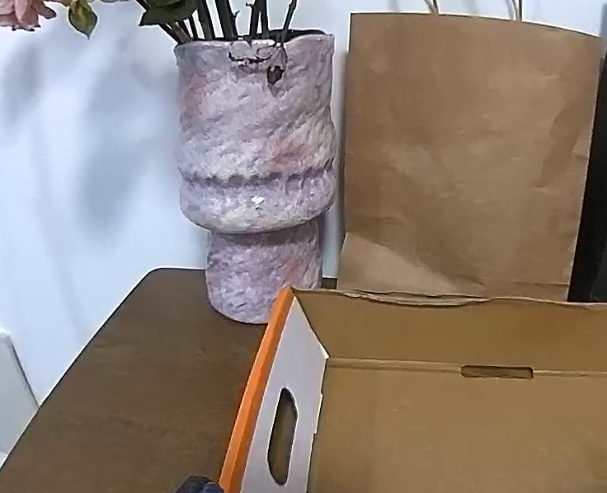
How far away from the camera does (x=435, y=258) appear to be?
1.375ft

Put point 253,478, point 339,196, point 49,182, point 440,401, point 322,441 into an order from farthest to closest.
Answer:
point 49,182
point 339,196
point 440,401
point 322,441
point 253,478

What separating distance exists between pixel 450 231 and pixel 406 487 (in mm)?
213

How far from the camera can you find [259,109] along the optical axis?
13.77 inches

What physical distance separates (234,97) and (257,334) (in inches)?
7.77

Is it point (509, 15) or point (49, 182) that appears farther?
point (49, 182)

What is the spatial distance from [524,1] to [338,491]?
16.04 inches

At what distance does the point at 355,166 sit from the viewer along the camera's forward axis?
0.43 m

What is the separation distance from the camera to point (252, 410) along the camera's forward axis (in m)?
0.25

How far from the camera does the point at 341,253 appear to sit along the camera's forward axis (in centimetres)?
45.7

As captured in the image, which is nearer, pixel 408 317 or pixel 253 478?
pixel 253 478

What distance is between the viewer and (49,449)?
320mm

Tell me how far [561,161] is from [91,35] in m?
0.48

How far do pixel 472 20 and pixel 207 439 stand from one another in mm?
359

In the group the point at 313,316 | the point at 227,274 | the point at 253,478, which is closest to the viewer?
the point at 253,478

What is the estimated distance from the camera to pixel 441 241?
0.41 m

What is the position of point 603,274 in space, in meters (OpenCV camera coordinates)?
(0.228, 0.016, 0.342)

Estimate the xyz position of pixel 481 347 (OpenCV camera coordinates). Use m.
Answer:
(0.133, 0.075, 0.359)

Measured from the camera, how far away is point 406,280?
0.43 m

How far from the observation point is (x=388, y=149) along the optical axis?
1.347 ft

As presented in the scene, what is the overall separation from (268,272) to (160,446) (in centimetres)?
16.6

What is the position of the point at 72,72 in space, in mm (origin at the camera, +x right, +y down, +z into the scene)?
(-267, -198, 506)

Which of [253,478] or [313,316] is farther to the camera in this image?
[313,316]
